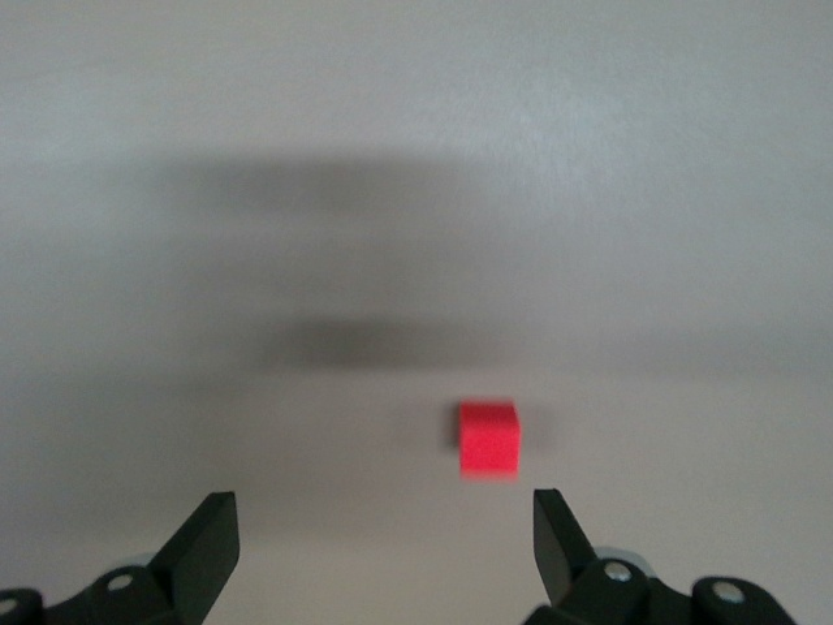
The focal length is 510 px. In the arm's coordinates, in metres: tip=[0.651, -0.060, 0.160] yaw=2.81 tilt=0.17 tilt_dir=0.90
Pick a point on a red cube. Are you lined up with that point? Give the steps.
Red cube: at (490, 426)
Going straight down, the gripper lands at: (413, 342)
Error right in the image ≈ 0.047 m
Error up in the image ≈ -0.045 m
Image right, in the arm's axes = (cos(yaw), sin(yaw)) = (cos(2.81), sin(2.81)) = (-0.946, 0.326)
Image up, in the arm's axes = (-sin(yaw), cos(yaw)) = (-0.326, -0.946)
Move = error right * image right + error up * image up = 0.047 * (-0.946, 0.326) + (-0.045) * (-0.326, -0.946) = (-0.030, 0.058) m
New position = tip + move = (0.651, -0.060) + (-0.030, 0.058) = (0.621, -0.002) m
Distance to move = sqrt((-0.030)^2 + 0.058^2) = 0.065 m
Lined up (within 0.02 m)? 0.065 >= 0.02, so no
